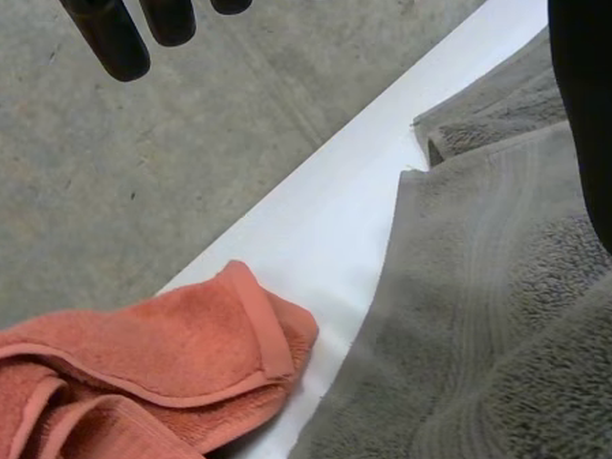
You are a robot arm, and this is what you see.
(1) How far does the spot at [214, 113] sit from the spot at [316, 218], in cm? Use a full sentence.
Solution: The real-world distance between the spot at [316, 218] and the spot at [214, 113] is approximately 21.9 cm.
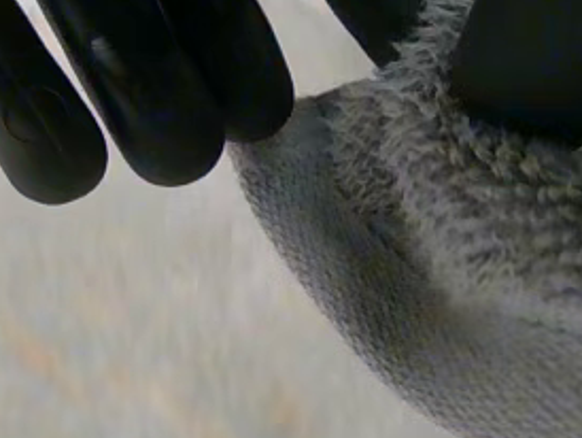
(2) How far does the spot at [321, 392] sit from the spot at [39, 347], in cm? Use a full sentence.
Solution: The real-world distance between the spot at [39, 347] and the spot at [321, 392] is approximately 23.7 cm.
